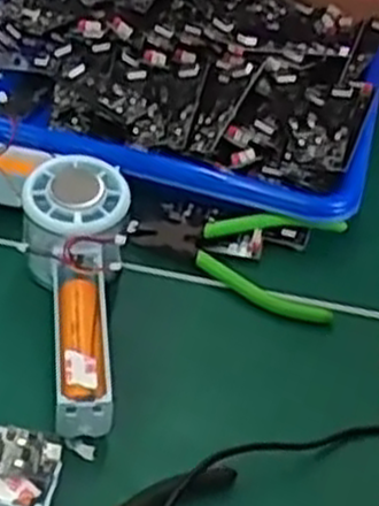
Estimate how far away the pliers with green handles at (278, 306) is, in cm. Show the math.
Opposite edges: (129, 225), (331, 321)
True span ≈ 13.2 cm
Apparent span = √((331 − 129)² + (321 − 225)²) = 224 px
Focal length ≈ 900 px
Depth = focal length × true span ÷ apparent span = 900 × 13.2 ÷ 224 = 53.0 cm
